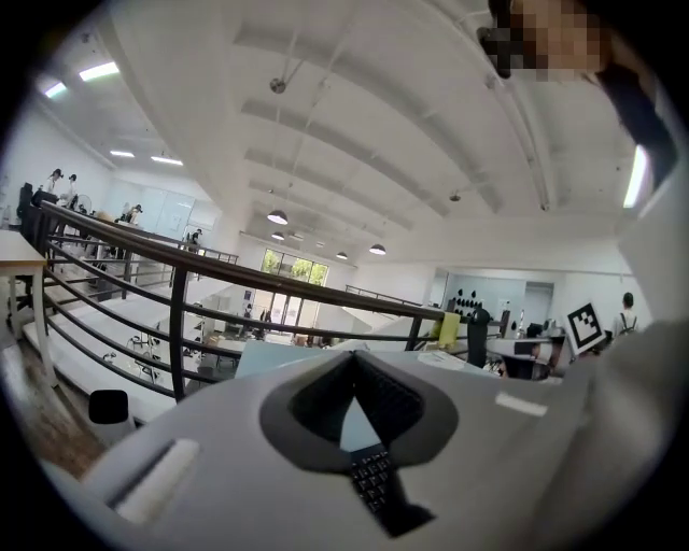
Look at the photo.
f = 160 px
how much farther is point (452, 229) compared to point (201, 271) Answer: 348 cm
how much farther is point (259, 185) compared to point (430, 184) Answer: 104 cm
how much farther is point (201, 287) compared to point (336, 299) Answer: 225 cm
